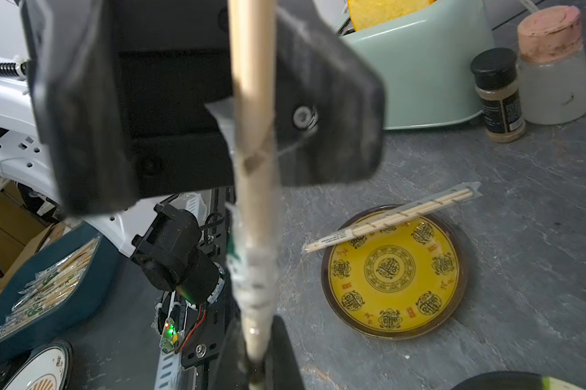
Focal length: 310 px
1. I'm wondering whether the yellow plate at (x=394, y=275) is less wide than 10 inches.
A. Yes
B. No
A
